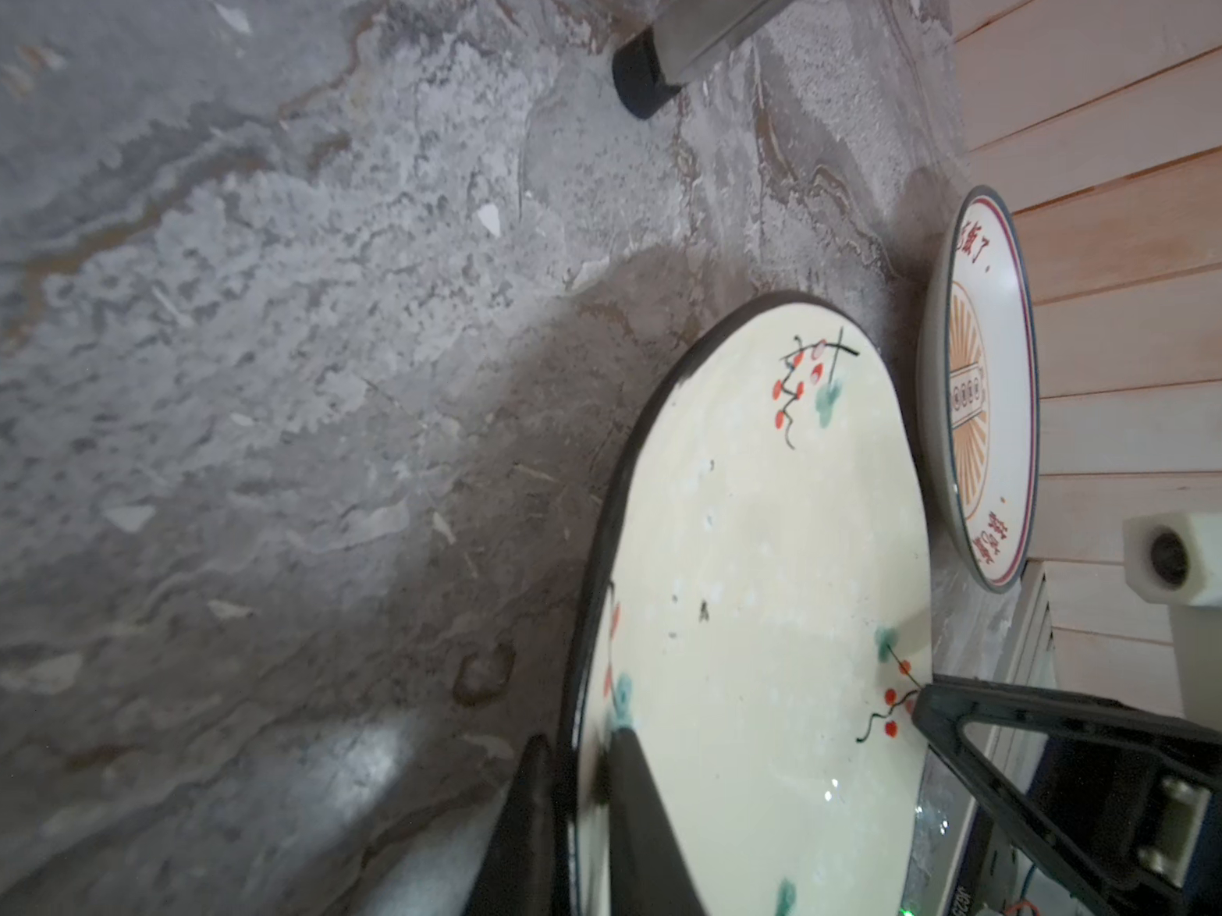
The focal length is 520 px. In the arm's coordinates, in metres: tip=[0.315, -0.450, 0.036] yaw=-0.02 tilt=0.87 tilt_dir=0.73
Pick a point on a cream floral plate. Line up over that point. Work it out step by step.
Cream floral plate: pixel (758, 563)
Going straight down, the gripper lands at: (587, 755)
Gap right in the picture: about 0.073 m
Gap up in the picture: about 0.025 m
Picture right, in the arm's axes = (cos(yaw), sin(yaw)) = (cos(-0.02), sin(-0.02)) = (1.000, -0.020)
Picture up, in the arm's axes = (-sin(yaw), cos(yaw)) = (0.020, 1.000)
Move = gap right * picture right + gap up * picture up = 0.073 * (1.000, -0.020) + 0.025 * (0.020, 1.000) = (0.073, 0.024) m
Target = tip + move = (0.315, -0.450) + (0.073, 0.024) = (0.388, -0.426) m
Length of the move = sqrt(0.073^2 + 0.024^2) = 0.077 m
Lined up before moving (within 0.02 m)? 0.077 >= 0.02, so no
